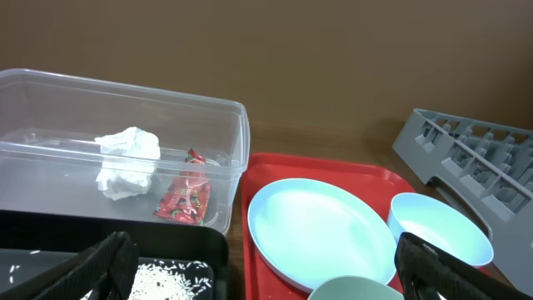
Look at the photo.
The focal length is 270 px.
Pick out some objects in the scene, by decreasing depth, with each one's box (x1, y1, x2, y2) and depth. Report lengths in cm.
1. red tray: [241, 153, 415, 300]; 48.1 cm
2. gray dish rack: [393, 109, 533, 296]; 42.0 cm
3. light blue bowl: [387, 192, 494, 268]; 38.5 cm
4. light blue plate: [248, 178, 396, 292]; 34.3 cm
5. red snack wrapper: [154, 149, 211, 225]; 32.5 cm
6. crumpled white tissue: [95, 127, 161, 200]; 31.4 cm
7. clear plastic container: [0, 69, 250, 234]; 30.8 cm
8. black tray: [0, 211, 229, 300]; 25.1 cm

